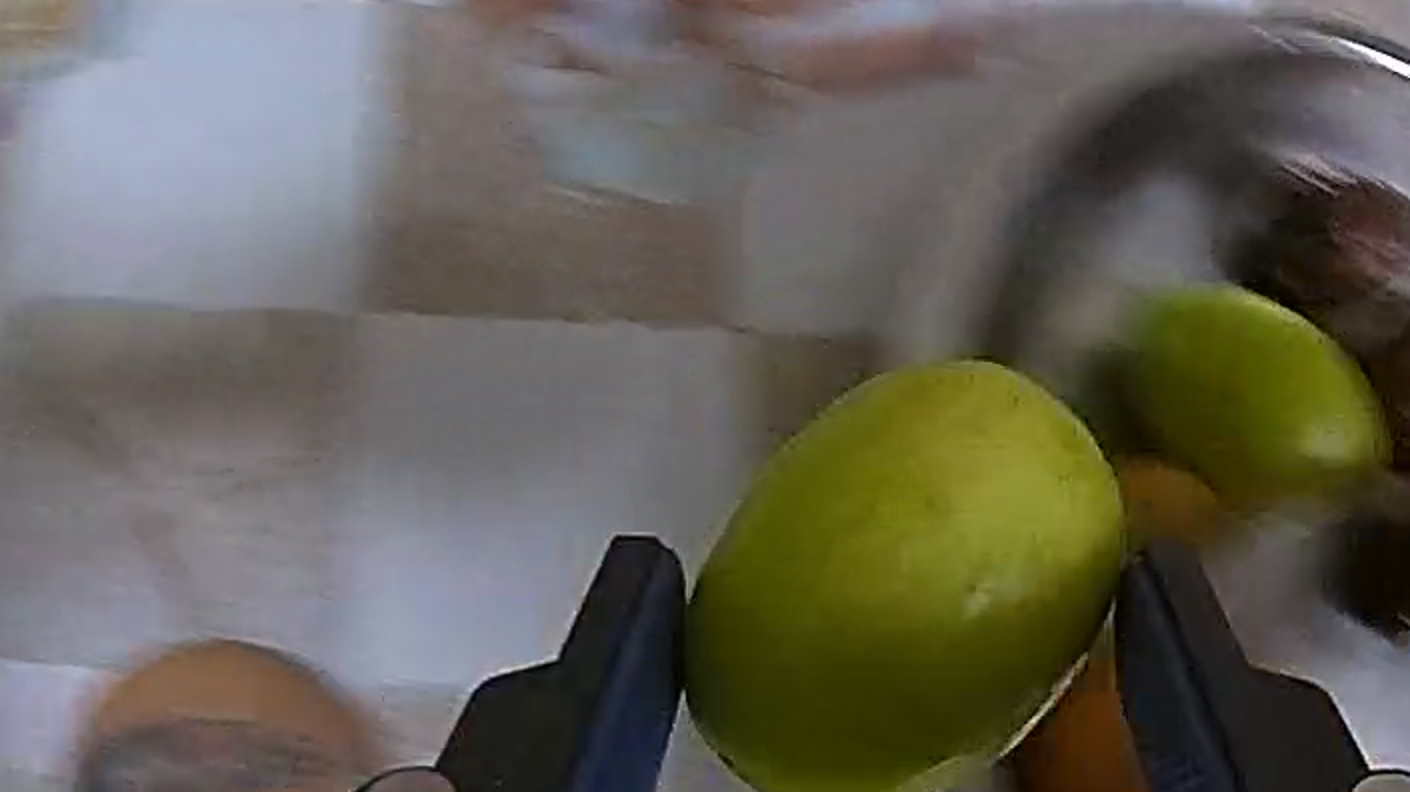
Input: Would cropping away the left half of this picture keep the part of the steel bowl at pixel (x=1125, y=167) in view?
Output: yes
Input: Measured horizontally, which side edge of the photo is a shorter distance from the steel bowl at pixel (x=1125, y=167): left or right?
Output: right
